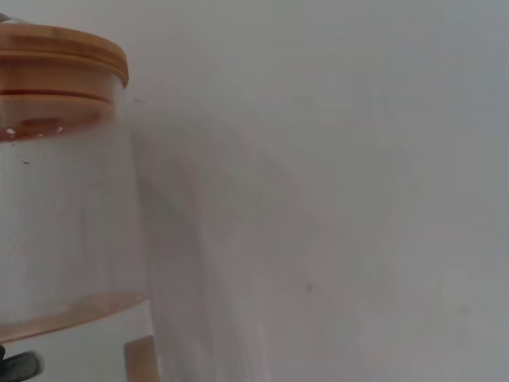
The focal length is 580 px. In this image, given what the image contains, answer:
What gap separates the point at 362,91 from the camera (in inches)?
14.45

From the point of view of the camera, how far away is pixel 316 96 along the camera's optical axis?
0.376 meters

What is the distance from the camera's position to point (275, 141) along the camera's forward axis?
38.6 cm

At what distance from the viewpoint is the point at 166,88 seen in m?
0.411

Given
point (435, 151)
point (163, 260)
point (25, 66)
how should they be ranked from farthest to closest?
point (163, 260) → point (435, 151) → point (25, 66)

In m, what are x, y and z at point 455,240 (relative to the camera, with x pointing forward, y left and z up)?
(0.353, -0.121, -0.030)

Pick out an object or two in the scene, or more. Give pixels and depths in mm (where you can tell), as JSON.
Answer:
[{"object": "round wooden lid", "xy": [27, 64], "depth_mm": 273}, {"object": "small chrome faucet", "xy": [8, 370], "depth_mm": 276}, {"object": "glass dispenser", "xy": [33, 217]}]

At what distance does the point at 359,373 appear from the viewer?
375 mm

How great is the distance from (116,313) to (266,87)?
175 millimetres

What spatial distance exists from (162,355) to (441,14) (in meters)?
0.295

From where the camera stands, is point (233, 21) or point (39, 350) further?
point (233, 21)

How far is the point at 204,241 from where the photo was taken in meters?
0.406

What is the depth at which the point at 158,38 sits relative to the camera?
41.3cm

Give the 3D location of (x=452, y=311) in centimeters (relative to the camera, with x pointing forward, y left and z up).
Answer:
(35.5, -12.0, -7.3)

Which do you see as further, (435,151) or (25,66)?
(435,151)

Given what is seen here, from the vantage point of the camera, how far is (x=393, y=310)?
36.6 cm

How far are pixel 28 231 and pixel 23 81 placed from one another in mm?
72

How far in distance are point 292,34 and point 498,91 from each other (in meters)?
0.131
